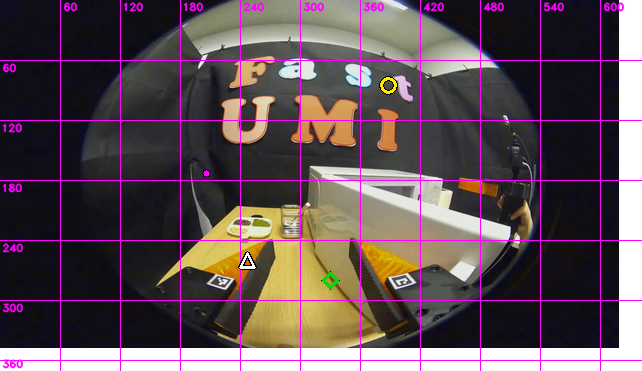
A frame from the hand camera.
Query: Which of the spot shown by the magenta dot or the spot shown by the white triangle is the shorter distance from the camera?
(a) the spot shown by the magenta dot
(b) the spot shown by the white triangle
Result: b
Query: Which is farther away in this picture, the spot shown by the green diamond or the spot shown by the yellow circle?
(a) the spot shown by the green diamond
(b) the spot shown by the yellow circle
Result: b
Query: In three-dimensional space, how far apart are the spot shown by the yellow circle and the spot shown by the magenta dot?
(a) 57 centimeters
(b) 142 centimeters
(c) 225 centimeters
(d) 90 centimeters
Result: b
